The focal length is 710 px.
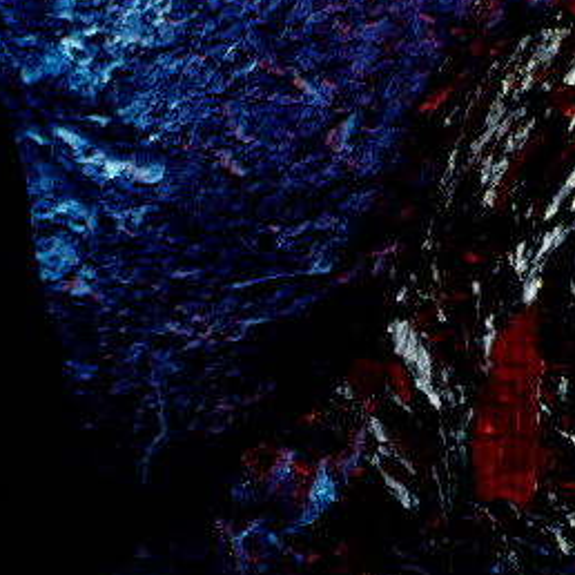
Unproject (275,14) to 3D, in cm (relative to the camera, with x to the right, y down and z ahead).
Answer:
(-2, -80, 240)

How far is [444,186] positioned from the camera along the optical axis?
296 cm

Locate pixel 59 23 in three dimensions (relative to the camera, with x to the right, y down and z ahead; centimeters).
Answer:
(-65, -73, 234)

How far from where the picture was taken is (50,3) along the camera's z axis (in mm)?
2299

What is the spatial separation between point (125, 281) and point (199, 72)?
85 centimetres

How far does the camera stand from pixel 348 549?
12.0 feet

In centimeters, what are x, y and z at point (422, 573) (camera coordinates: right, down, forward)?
(79, 168, 388)

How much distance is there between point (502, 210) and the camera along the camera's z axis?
14.4ft

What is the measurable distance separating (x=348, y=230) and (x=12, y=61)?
1.24 metres

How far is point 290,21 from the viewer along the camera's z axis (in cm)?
242

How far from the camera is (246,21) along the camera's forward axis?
2396 millimetres

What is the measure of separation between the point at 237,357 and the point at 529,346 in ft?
11.6

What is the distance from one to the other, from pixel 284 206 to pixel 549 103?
1.46m

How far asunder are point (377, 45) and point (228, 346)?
1.33m

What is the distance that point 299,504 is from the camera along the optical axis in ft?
11.8

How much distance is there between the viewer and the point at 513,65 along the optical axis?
276cm

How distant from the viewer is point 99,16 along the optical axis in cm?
233
